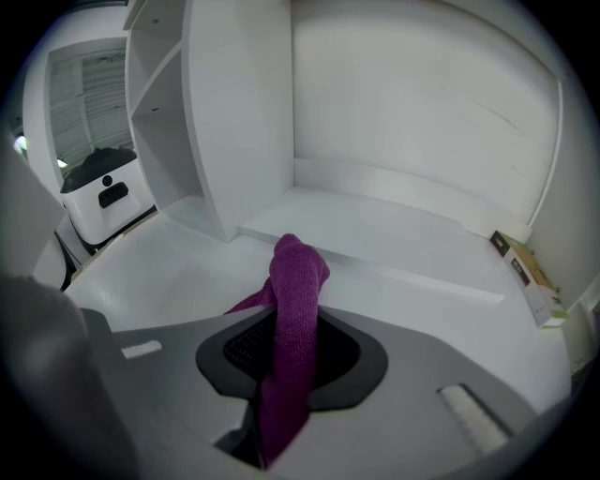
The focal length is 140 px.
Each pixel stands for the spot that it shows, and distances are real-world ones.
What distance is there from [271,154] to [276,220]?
122mm

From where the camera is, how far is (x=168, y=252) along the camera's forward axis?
17.4cm

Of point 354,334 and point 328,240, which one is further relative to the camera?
point 328,240

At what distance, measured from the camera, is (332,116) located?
238mm

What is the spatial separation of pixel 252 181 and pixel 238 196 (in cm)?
3.6

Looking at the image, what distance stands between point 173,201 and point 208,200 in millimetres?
269

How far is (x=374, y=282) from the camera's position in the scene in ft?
0.448

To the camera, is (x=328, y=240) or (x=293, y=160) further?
(x=293, y=160)

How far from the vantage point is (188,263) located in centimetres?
15.9

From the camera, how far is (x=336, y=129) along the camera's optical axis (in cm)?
25.2

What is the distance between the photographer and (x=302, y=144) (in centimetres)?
29.8

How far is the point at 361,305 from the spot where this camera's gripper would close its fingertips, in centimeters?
6.9

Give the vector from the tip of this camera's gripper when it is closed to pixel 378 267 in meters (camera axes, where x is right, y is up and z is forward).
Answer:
(0.096, 0.018, 0.036)

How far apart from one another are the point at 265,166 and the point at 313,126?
0.158 metres

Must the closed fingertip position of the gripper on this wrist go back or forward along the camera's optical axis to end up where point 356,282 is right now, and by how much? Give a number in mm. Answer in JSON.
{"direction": "forward", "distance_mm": 32}

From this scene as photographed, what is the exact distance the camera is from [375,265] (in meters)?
0.143

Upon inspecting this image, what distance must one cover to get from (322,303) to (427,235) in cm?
19.7

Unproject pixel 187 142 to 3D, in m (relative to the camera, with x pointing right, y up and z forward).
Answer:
(-0.293, 0.249, 0.278)

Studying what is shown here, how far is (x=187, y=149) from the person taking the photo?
0.286 m

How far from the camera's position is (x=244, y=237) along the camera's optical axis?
0.656ft

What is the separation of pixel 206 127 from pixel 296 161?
22.4 cm

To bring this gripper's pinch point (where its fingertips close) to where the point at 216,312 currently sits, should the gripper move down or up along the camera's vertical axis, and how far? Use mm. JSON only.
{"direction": "down", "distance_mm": 20}

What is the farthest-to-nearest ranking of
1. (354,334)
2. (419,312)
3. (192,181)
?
(192,181)
(419,312)
(354,334)

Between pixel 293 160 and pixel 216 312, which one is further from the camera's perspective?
pixel 293 160

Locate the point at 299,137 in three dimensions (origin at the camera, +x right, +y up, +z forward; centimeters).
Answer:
(0.3, 22.8, 28.9)

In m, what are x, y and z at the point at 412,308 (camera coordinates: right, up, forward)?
(0.113, -0.072, 0.108)

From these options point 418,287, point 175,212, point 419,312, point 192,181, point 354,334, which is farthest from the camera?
point 192,181
